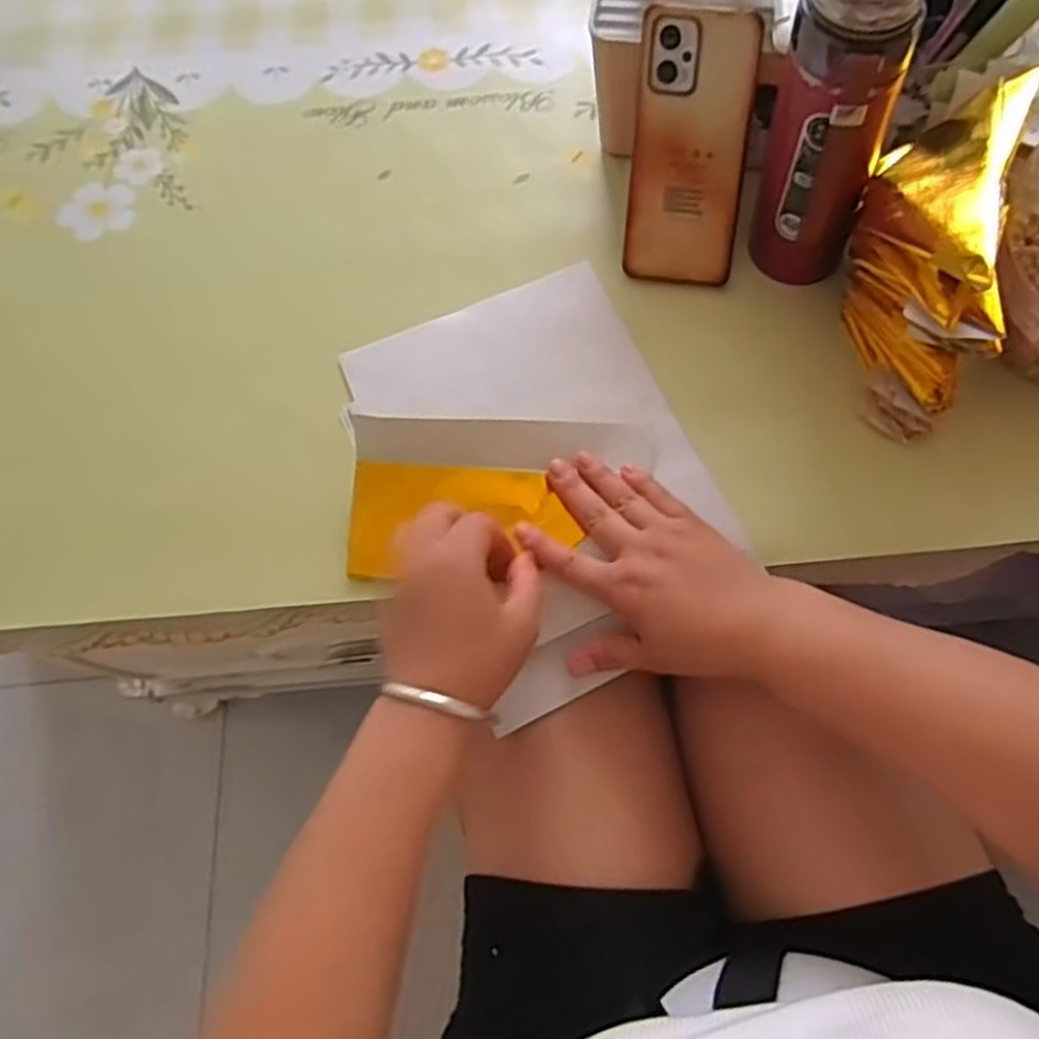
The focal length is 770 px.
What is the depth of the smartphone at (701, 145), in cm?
51.3
